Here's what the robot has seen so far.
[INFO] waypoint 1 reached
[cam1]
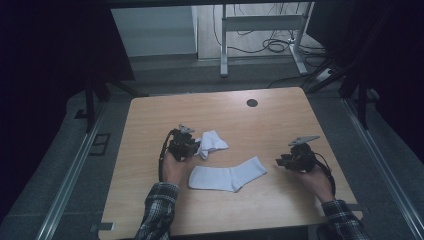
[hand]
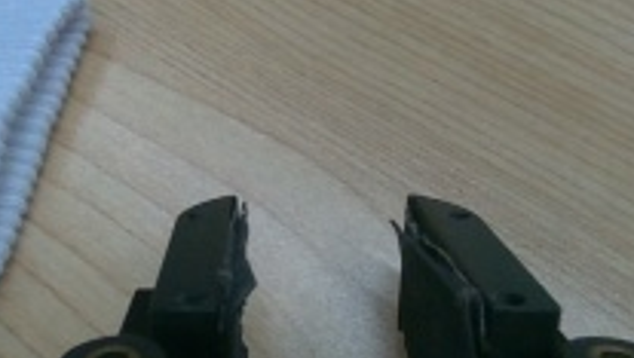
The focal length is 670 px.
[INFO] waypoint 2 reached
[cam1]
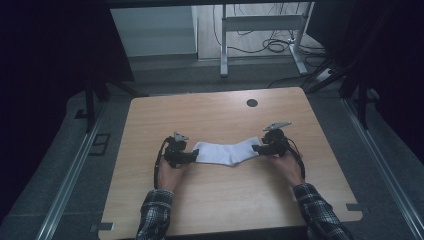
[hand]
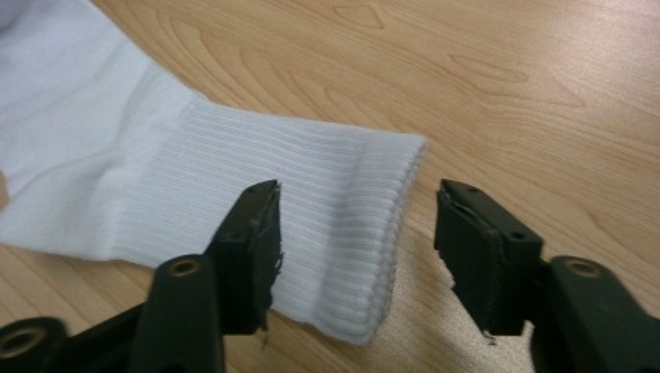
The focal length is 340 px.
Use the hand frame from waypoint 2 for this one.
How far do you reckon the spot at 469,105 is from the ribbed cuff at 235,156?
10.3 centimeters.
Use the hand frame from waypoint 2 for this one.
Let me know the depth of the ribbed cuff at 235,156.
13.4 centimeters.
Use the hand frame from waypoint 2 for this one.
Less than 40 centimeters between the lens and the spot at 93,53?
Yes.
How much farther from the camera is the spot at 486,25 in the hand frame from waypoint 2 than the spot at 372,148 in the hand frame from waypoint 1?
3.5 centimeters.
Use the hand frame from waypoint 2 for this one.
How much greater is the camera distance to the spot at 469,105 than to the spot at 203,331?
9.9 centimeters.
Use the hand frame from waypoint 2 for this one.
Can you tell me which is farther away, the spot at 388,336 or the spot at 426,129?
The spot at 426,129.
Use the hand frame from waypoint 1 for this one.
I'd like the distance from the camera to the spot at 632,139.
13.4 centimeters.
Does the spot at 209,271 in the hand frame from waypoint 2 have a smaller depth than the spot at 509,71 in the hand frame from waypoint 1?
Yes.
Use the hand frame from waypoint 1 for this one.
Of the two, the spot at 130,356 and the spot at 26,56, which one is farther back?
The spot at 26,56.
